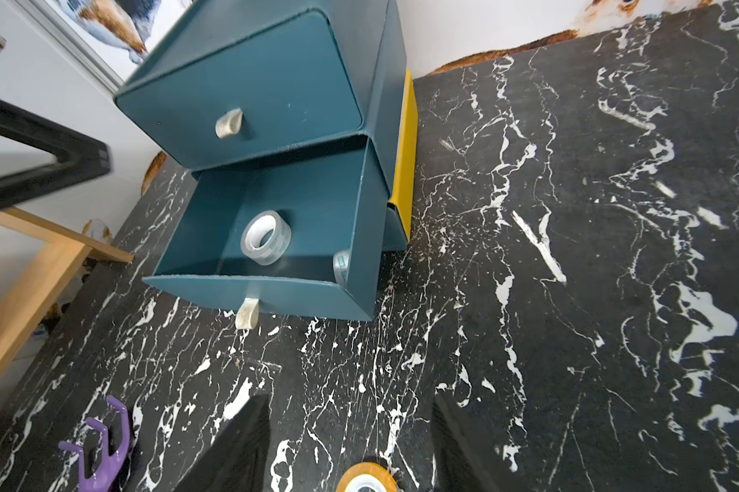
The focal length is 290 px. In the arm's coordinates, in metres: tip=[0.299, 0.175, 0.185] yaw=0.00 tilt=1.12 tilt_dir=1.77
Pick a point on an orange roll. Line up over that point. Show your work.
Orange roll: at (368, 481)
Going straight down, the gripper lands at: (434, 441)
Gap right in the picture ≈ -0.053 m
Gap up in the picture ≈ -0.024 m
Picture right, in the arm's axes = (cos(yaw), sin(yaw)) = (cos(0.00), sin(0.00)) = (1.000, 0.000)
Picture up, in the arm's axes = (-sin(yaw), cos(yaw)) = (0.000, 1.000)
Move = gap right × picture right + gap up × picture up = -0.053 × (1.000, 0.000) + (-0.024) × (0.000, 1.000) = (-0.053, -0.024) m
Goal = tip + move = (0.299, 0.175) + (-0.053, -0.024) = (0.246, 0.151) m
Length of the move = √((-0.053)² + (-0.024)²) = 0.058 m
Already lined up (within 0.02 m)? 0.058 ≥ 0.02, so no
